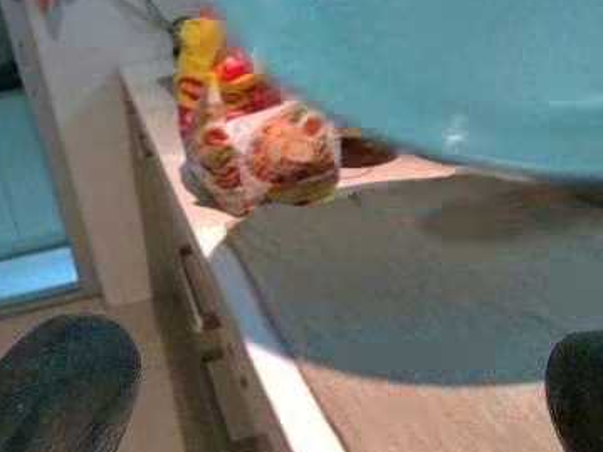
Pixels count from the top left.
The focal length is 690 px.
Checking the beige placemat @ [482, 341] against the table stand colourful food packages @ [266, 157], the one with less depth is the beige placemat.
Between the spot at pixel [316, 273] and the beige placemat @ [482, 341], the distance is 0.11 m.
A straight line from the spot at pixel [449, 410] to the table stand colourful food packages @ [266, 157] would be 0.28 m long.
